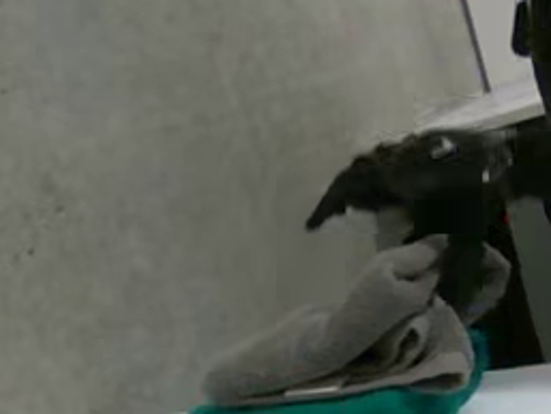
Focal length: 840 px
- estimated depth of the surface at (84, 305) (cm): 95.8
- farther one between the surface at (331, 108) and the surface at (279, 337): surface at (331, 108)
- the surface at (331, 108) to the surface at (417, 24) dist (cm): 67.3
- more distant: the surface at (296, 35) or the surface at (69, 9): surface at (296, 35)
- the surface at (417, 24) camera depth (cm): 222.8
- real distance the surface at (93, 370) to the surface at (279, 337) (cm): 38.0
